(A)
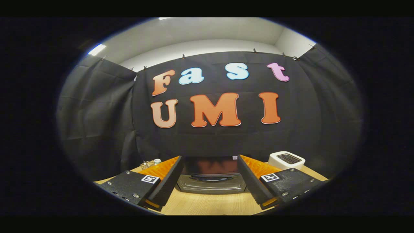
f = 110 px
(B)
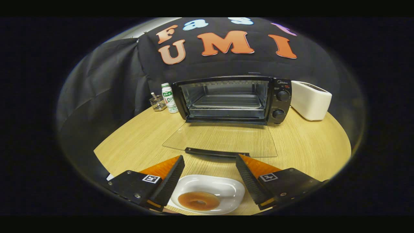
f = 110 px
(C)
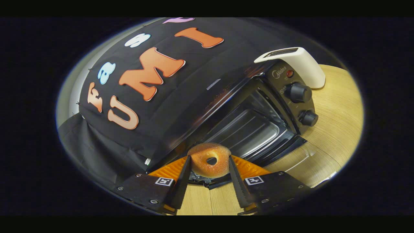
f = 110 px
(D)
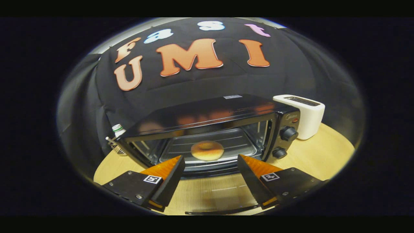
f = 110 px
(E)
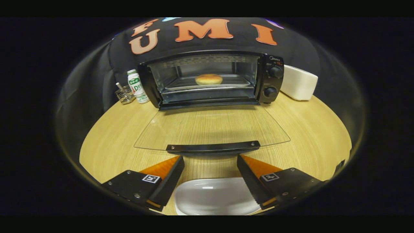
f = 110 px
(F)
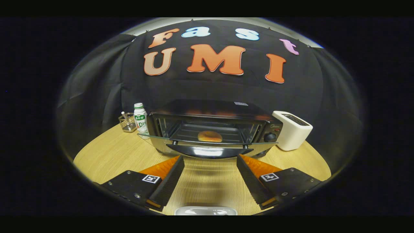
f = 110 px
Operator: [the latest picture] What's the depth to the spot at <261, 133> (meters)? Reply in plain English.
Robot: The distance between the lens and the spot at <261, 133> is 0.272m.
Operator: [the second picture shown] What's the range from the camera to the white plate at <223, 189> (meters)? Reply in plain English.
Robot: The estimated depth of the white plate at <223, 189> from the camera is 0.166m.
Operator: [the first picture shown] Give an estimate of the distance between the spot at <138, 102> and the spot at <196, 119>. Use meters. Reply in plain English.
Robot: The direct distance between the spot at <138, 102> and the spot at <196, 119> works out to 0.664m.
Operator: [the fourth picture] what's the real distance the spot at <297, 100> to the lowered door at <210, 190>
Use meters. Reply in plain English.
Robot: The distance from the spot at <297, 100> to the lowered door at <210, 190> is 0.472m.
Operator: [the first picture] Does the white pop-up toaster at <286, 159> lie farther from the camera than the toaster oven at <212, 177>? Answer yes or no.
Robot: yes
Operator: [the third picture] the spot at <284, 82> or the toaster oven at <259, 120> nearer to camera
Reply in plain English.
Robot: Between the spot at <284, 82> and the toaster oven at <259, 120>, the one that comes first in depth is the spot at <284, 82>.
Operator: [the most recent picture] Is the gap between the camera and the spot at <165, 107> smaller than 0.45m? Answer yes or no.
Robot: yes
